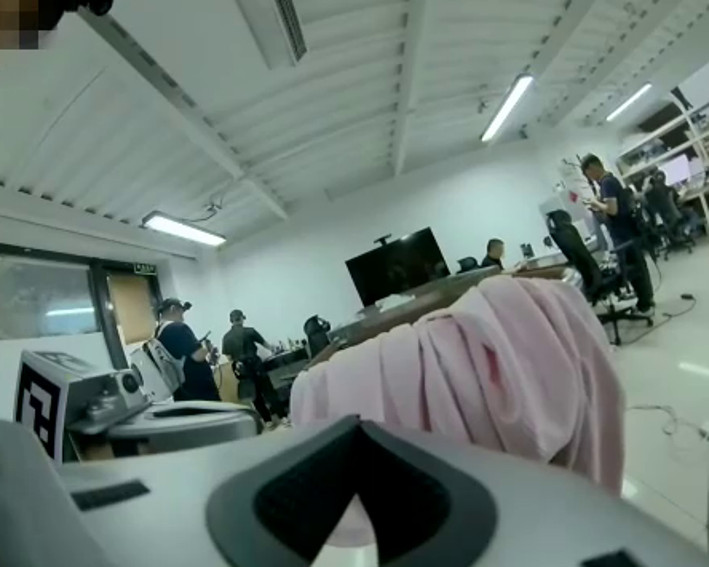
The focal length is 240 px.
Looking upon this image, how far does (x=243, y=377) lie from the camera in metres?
3.115

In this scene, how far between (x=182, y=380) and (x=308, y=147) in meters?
2.593

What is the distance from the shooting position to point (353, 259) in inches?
122.86

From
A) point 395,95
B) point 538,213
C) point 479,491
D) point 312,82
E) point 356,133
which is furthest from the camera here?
point 538,213

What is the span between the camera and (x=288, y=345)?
362.8 cm

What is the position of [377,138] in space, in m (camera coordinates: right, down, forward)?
(0.282, -1.833, 2.790)

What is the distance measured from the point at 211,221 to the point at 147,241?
0.914 meters

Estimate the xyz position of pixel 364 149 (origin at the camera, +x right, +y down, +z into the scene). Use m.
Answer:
(0.128, -1.763, 2.955)

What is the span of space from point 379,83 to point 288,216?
7.731 ft

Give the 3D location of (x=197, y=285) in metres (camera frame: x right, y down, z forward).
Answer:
(-2.496, 0.010, 3.471)

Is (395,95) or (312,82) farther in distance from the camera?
(395,95)

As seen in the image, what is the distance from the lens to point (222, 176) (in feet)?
7.862

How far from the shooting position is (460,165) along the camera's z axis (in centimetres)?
349.8

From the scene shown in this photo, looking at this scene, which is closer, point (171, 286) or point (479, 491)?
point (479, 491)

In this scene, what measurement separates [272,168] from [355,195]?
1.392 meters

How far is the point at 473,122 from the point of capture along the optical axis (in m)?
2.941

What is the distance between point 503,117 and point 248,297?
432.8cm

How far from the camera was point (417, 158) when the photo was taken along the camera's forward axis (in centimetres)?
354.5

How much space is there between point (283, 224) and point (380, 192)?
5.264ft

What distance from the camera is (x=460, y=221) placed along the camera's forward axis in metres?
3.464

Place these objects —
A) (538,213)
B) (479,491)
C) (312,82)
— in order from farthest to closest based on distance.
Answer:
(538,213) → (312,82) → (479,491)

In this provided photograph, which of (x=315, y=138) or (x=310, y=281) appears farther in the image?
(x=310, y=281)

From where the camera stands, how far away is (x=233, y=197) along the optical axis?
285.5 centimetres
